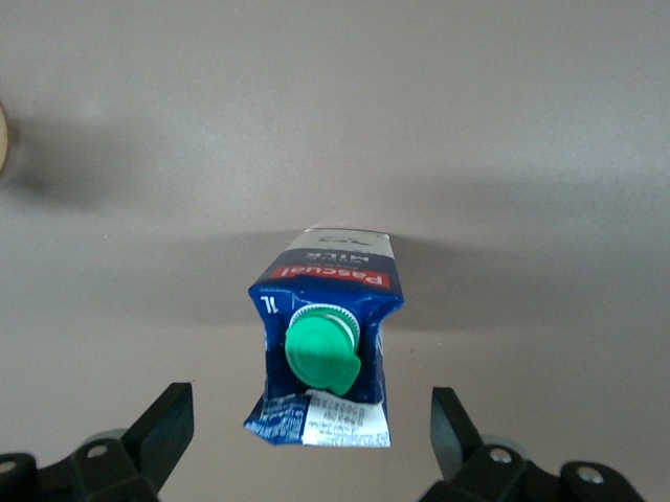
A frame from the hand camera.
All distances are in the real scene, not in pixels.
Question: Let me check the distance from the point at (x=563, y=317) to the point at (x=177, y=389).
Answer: about 13 inches

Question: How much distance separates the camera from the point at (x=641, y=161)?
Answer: about 13 inches

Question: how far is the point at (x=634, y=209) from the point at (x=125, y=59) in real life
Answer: about 18 inches

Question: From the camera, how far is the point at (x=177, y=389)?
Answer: about 6 inches

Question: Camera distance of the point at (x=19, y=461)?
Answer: about 4 inches

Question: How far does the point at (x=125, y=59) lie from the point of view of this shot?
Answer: about 13 inches

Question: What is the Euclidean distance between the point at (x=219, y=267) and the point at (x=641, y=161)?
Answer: about 15 inches

